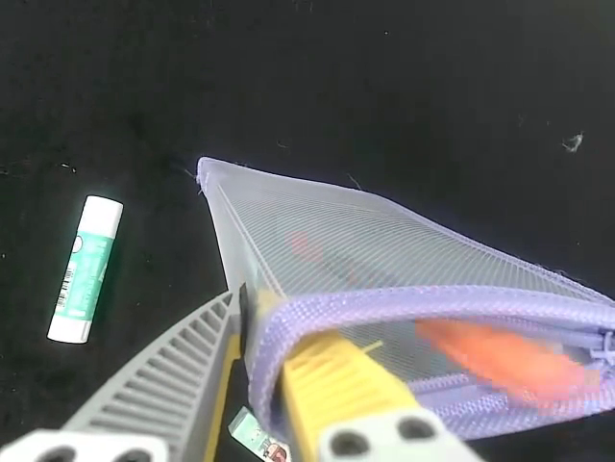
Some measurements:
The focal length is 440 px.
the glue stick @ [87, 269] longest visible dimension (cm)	8.3
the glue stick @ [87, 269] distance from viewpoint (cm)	24.8
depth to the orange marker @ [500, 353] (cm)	13.0
